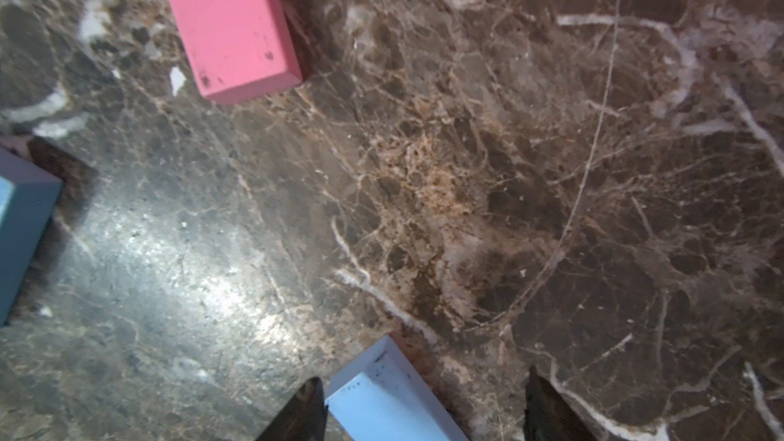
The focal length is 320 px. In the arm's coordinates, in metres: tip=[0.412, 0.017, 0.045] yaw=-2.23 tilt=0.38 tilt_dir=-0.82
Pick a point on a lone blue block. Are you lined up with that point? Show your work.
Lone blue block: at (401, 419)
Where the gripper would land: (419, 341)
Error right in the image ~ -0.007 m
Error up in the image ~ -0.022 m
Image right, in the arm's axes = (cos(yaw), sin(yaw)) = (cos(-2.23), sin(-2.23)) = (-0.612, -0.790)
Image up, in the arm's axes = (-sin(yaw), cos(yaw)) = (0.790, -0.612)
Move = error right * image right + error up * image up = -0.007 * (-0.612, -0.790) + (-0.022) * (0.790, -0.612) = (-0.013, 0.019) m
Target = tip + move = (0.412, 0.017) + (-0.013, 0.019) = (0.399, 0.036) m
Distance to move = sqrt((-0.013)**2 + 0.019**2) = 0.023 m
Lined up (within 0.02 m)? 0.023 >= 0.02, so no
